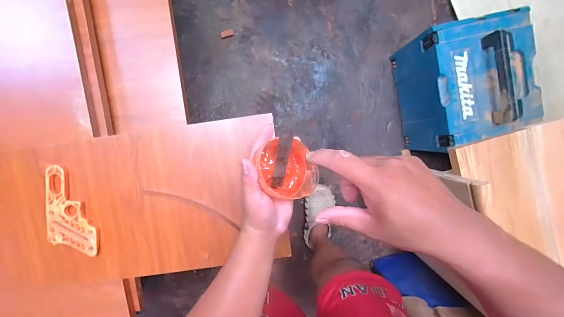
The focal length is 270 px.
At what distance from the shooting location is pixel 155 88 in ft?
1.943

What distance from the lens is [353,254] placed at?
4.049ft

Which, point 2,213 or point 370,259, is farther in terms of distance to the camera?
point 370,259

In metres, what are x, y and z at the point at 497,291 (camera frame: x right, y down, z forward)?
(0.176, 0.109, 0.220)

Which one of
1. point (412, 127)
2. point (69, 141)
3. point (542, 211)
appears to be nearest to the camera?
point (69, 141)

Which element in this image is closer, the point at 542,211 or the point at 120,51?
the point at 120,51

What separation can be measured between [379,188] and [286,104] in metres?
0.967

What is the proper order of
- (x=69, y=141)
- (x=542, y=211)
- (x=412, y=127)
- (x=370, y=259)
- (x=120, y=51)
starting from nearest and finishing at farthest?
1. (x=69, y=141)
2. (x=120, y=51)
3. (x=542, y=211)
4. (x=412, y=127)
5. (x=370, y=259)

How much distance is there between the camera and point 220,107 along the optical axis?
1.147 metres

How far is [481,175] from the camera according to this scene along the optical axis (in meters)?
0.696

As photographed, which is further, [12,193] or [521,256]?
[12,193]

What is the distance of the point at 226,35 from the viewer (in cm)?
110.1

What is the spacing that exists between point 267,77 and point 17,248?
0.930 metres

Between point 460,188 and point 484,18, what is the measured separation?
1.855 feet

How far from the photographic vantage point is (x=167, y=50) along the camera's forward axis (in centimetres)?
58.8

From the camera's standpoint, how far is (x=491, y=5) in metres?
1.016

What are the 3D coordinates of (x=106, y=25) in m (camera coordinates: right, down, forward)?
(-0.383, -0.290, 0.584)

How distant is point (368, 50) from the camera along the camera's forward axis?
1149 mm

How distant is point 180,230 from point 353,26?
1.049m

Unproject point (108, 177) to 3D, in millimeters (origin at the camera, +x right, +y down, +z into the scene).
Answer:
(-347, 38, 536)

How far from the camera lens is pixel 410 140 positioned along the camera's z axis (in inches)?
44.24

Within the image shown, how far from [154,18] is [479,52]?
3.010ft

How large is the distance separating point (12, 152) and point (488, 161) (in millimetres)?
1082
